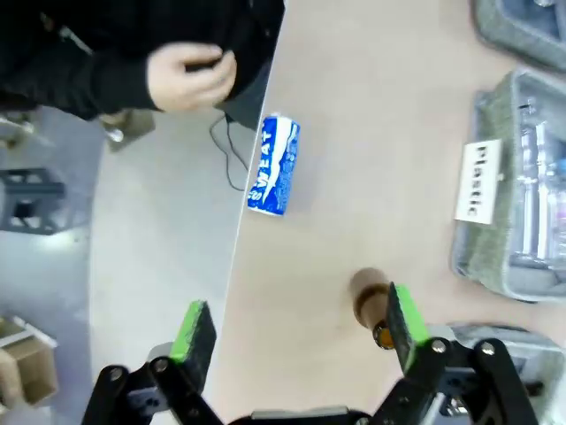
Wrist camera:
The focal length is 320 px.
The actual distance between the point at 256,321 and the table at 380,133 is close to 32 cm.
Of the point at 546,321 and the point at 192,144, the camera is farther from the point at 192,144.
Along the camera's viewing axis, the table at 380,133 is 42 cm out.
The depth of the point at 256,321 is 46 cm.
The estimated depth of the point at 46,276 from the camera is 158 cm.
The depth of the point at 307,314 is 44 cm.
The point at 307,314 lies at a distance from the point at 46,276 of about 190 cm.
